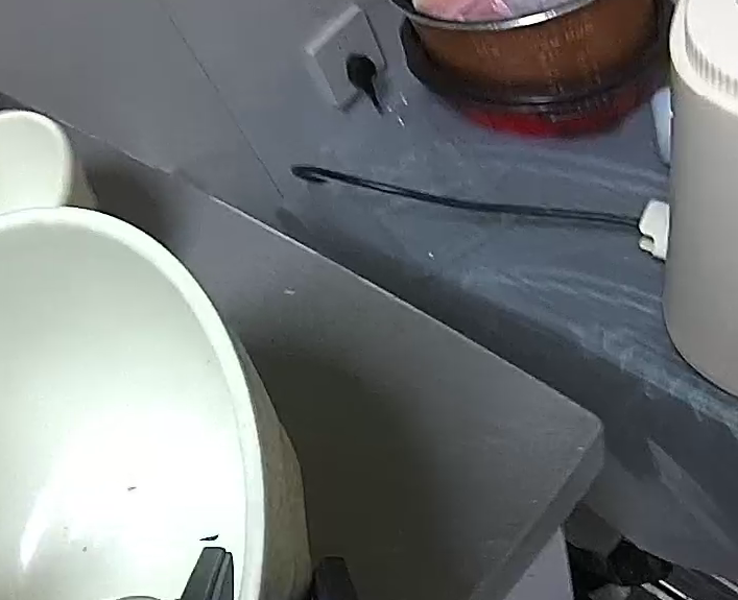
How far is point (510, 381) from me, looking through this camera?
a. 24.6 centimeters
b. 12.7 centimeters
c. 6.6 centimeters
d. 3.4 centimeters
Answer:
a
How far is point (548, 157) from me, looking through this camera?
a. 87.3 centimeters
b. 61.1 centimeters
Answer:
b
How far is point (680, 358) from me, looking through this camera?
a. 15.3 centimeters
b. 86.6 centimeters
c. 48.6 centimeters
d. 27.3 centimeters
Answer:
c
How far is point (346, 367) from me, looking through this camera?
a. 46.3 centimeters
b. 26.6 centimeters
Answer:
b
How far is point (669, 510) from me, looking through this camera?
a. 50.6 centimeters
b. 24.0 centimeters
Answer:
a
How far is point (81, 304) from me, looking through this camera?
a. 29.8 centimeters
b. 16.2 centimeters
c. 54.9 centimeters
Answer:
b
